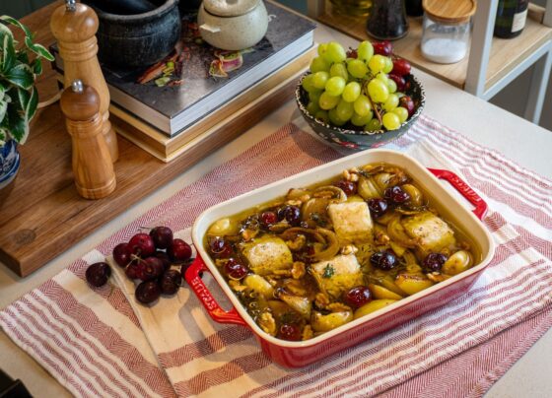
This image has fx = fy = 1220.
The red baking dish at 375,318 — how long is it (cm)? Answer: Maybe 32.6 centimetres.
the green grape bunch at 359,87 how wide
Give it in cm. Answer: Probably around 14.3 centimetres.
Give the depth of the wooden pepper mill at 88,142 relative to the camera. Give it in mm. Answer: 1471 millimetres, roughly.
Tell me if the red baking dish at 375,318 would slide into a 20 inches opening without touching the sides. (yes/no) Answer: yes
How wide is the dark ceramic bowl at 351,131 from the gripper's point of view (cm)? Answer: I'd say 14.0 centimetres.
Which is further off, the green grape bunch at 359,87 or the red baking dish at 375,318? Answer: I'd go with the green grape bunch.
